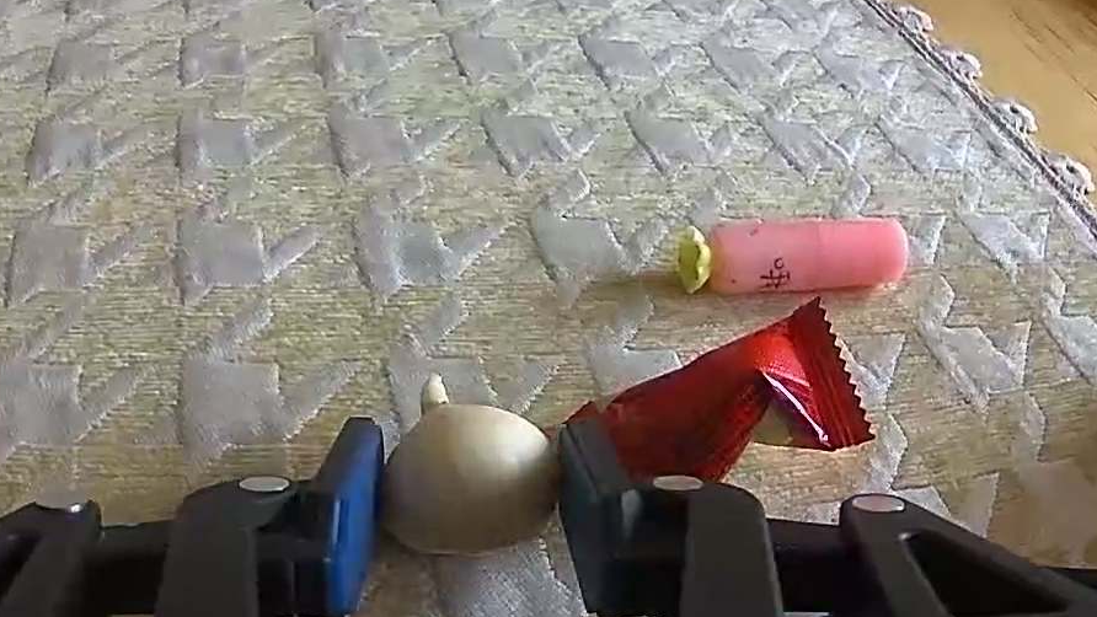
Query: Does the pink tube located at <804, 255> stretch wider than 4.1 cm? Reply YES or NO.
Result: NO
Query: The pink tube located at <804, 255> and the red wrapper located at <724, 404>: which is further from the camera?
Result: the pink tube
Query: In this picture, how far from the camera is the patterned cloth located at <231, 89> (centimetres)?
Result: about 26.9 cm
